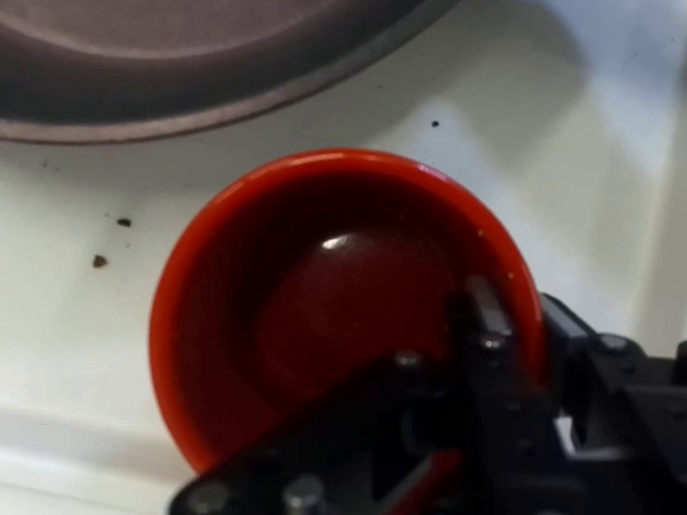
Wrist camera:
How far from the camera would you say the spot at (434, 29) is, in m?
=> 0.221 meters
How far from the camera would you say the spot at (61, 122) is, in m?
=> 0.171 meters
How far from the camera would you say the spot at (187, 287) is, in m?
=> 0.151 meters
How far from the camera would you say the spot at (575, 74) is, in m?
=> 0.218 meters
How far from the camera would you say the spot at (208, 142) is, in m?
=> 0.228 meters
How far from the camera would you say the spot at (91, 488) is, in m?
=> 0.220 meters
